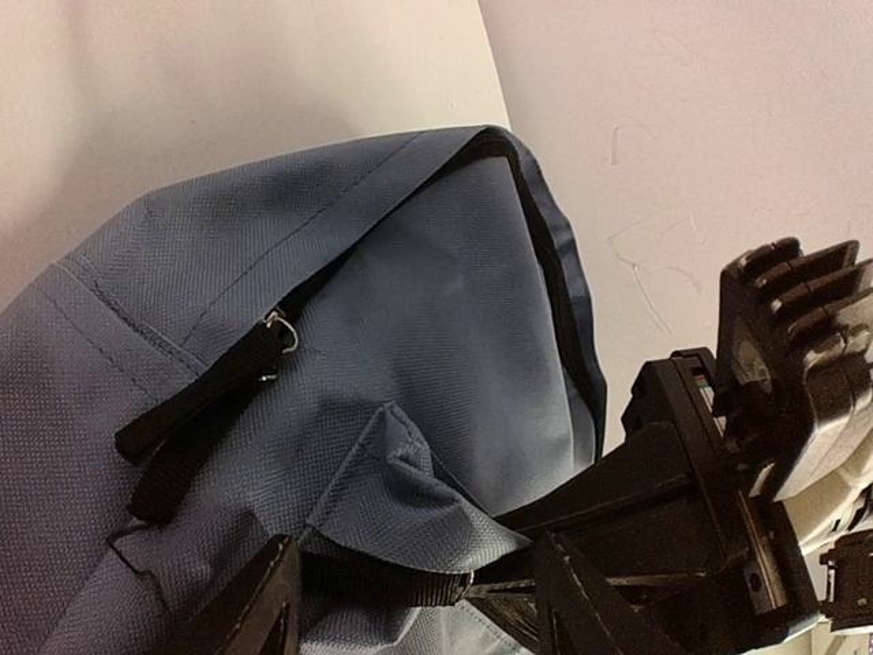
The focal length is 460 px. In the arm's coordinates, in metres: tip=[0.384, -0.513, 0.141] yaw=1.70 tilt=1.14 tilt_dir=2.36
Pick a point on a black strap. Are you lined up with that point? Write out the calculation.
Black strap: at (383, 580)
Spot straight below the gripper: (403, 549)
Gap right in the picture ≈ -0.004 m
Gap up in the picture ≈ -0.007 m
Picture right, in the arm's axes = (cos(yaw), sin(yaw)) = (cos(1.70), sin(1.70)) = (-0.129, 0.992)
Picture up, in the arm's axes = (-sin(yaw), cos(yaw)) = (-0.992, -0.129)
Move = gap right * picture right + gap up * picture up = -0.004 * (-0.129, 0.992) + (-0.007) * (-0.992, -0.129) = (0.007, -0.003) m
Target = tip + move = (0.384, -0.513) + (0.007, -0.003) = (0.391, -0.516) m
Distance to move = sqrt(0.007^2 + (-0.003)^2) = 0.008 m
Lined up (within 0.02 m)? 0.008 < 0.02, so yes
